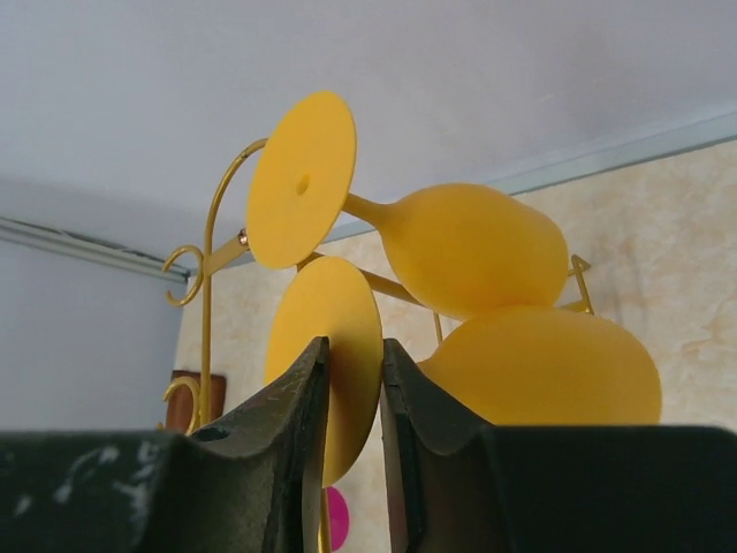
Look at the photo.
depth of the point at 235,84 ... 41.9 centimetres
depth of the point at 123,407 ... 88.8 centimetres
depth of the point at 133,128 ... 49.9 centimetres
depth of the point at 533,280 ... 22.1 centimetres
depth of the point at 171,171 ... 59.2 centimetres
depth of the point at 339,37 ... 35.8 centimetres
